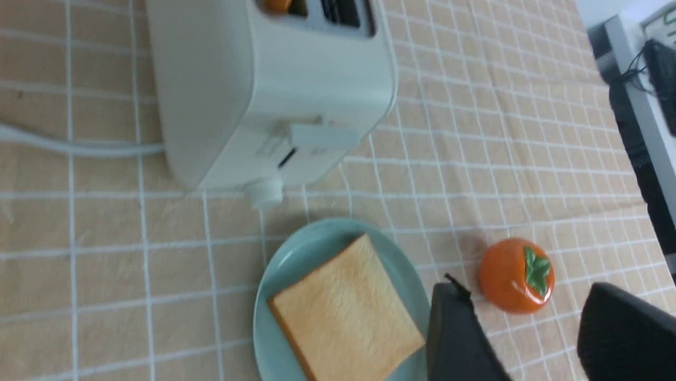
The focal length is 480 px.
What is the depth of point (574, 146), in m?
0.758
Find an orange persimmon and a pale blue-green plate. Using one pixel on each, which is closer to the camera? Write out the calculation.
Orange persimmon: pixel (515, 270), depth ≈ 50.1 cm
Pale blue-green plate: pixel (315, 244), depth ≈ 44.3 cm
Depths: 44.3 < 50.1
Closer: pale blue-green plate
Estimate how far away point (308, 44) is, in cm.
29.3
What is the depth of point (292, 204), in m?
0.447
